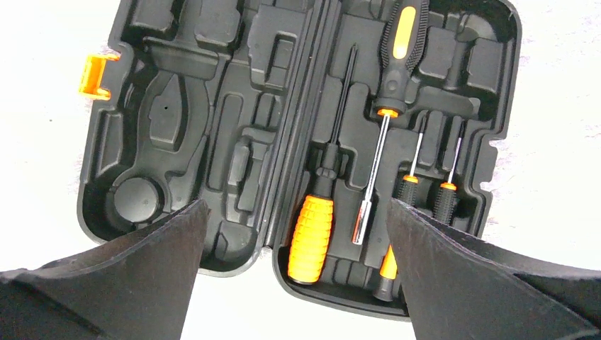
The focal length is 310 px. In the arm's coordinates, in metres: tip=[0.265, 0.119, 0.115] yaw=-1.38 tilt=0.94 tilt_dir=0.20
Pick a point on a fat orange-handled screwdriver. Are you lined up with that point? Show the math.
Fat orange-handled screwdriver: pixel (314, 222)
Where the gripper would land if lowered vertically: (299, 200)
Error right in the image ~ 0.011 m
Error up in the image ~ -0.016 m
Image right, in the arm's axes = (cos(yaw), sin(yaw)) = (cos(-1.38), sin(-1.38)) = (0.190, -0.982)
Image up, in the arm's axes = (-sin(yaw), cos(yaw)) = (0.982, 0.190)
Move = error right * image right + error up * image up = 0.011 * (0.190, -0.982) + (-0.016) * (0.982, 0.190) = (-0.014, -0.014) m
Target = tip + move = (0.265, 0.119) + (-0.014, -0.014) = (0.251, 0.105) m
Length of the move = sqrt((-0.014)**2 + (-0.014)**2) = 0.01980 m
Lined up (within 0.02 m)? 0.01980 < 0.02, so yes
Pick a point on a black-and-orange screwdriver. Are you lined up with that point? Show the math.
Black-and-orange screwdriver: pixel (407, 187)
Where the gripper would land if lowered vertically: (299, 200)
Error right in the image ~ 0.081 m
Error up in the image ~ 0.009 m
Image right, in the arm's axes = (cos(yaw), sin(yaw)) = (cos(-1.38), sin(-1.38)) = (0.190, -0.982)
Image up, in the arm's axes = (-sin(yaw), cos(yaw)) = (0.982, 0.190)
Move = error right * image right + error up * image up = 0.081 * (0.190, -0.982) + 0.009 * (0.982, 0.190) = (0.024, -0.078) m
Target = tip + move = (0.265, 0.119) + (0.024, -0.078) = (0.289, 0.041) m
Length of the move = sqrt(0.024**2 + (-0.078)**2) = 0.082 m
Lined up (within 0.02 m)? 0.082 >= 0.02, so no
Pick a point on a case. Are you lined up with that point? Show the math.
Case: pixel (215, 88)
Where the gripper would land if lowered vertically: (299, 200)
Error right in the image ~ -0.067 m
Error up in the image ~ 0.089 m
Image right, in the arm's axes = (cos(yaw), sin(yaw)) = (cos(-1.38), sin(-1.38)) = (0.190, -0.982)
Image up, in the arm's axes = (-sin(yaw), cos(yaw)) = (0.982, 0.190)
Move = error right * image right + error up * image up = -0.067 * (0.190, -0.982) + 0.089 * (0.982, 0.190) = (0.075, 0.083) m
Target = tip + move = (0.265, 0.119) + (0.075, 0.083) = (0.340, 0.202) m
Length of the move = sqrt(0.075**2 + 0.083**2) = 0.112 m
Lined up (within 0.02 m)? 0.112 >= 0.02, so no
